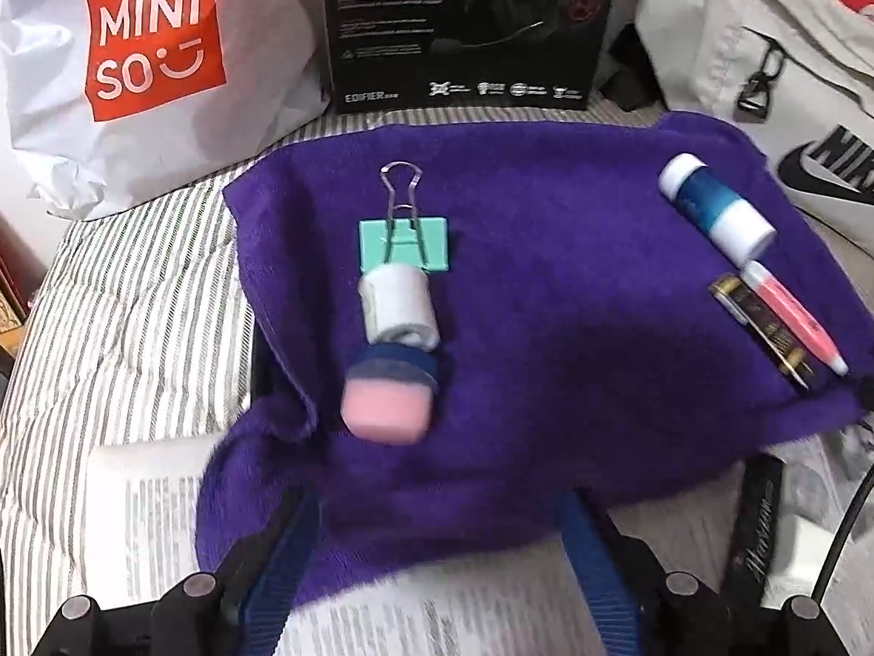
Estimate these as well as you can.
In pixel coordinates with the origin at the top-left and y increasing downward, which has the larger y value: the pink tube or the white cap at pixel [683, 165]?
[1] the white cap
[2] the pink tube
2
A tool is carried from the pink tube straight over to the green binder clip. Does it head right or left in the picture?
[1] right
[2] left
2
If the pink tube were shoved to the right across the picture, would it head toward the edge or the middle?
[1] the middle
[2] the edge
2
If the white cap at pixel [683, 165] had been mistakenly moved to exactly where the green binder clip is, which way would it need to go back in the image, right or left?
[1] right
[2] left
1
